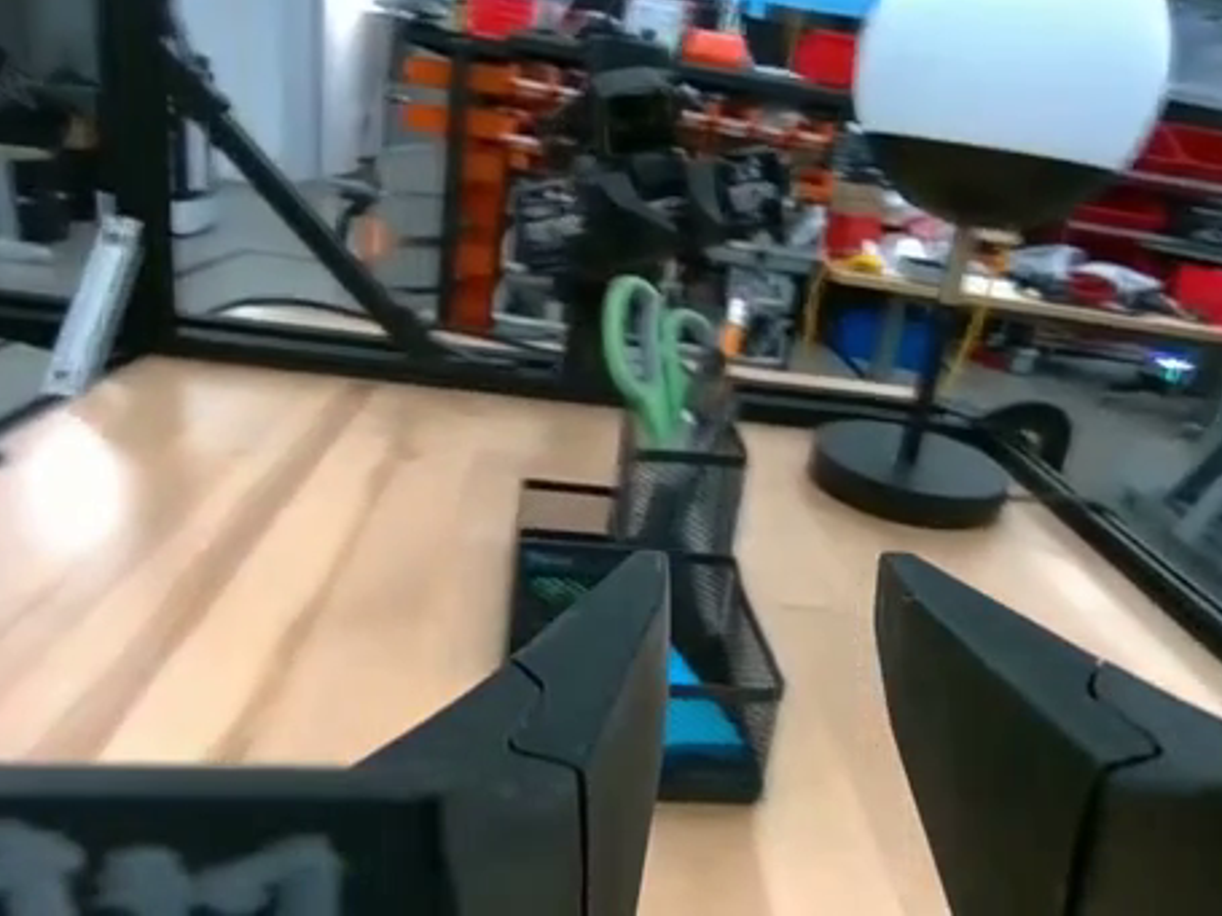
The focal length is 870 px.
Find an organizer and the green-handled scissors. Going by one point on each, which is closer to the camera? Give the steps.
Organizer: at (678, 484), depth ≈ 39.9 cm
Green-handled scissors: at (648, 369), depth ≈ 46.4 cm
Comparison: 39.9 < 46.4
Closer to the camera: organizer
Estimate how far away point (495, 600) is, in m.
0.439
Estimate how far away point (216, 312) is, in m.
0.762
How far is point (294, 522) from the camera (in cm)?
47.9
